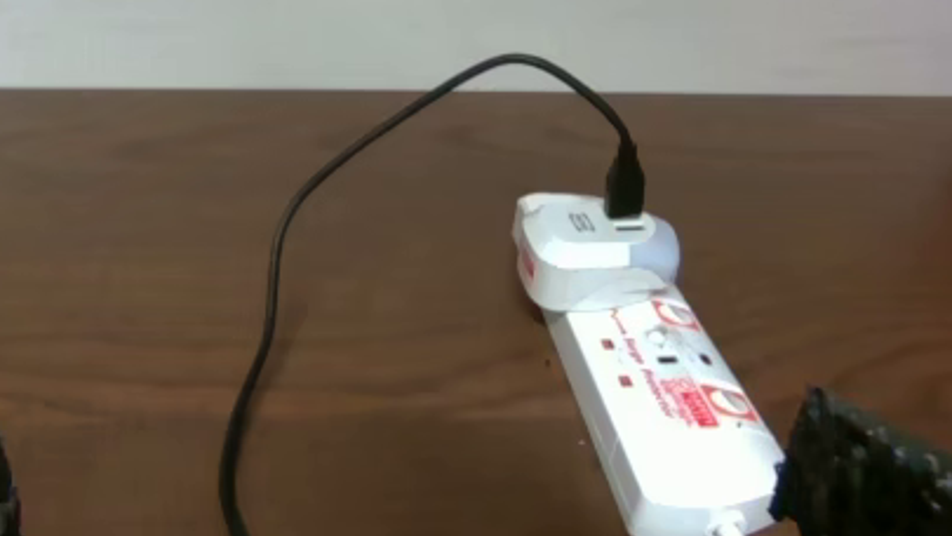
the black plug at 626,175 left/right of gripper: right
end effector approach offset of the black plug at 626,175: 24.3 cm
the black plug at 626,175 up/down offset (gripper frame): down: 5.5 cm
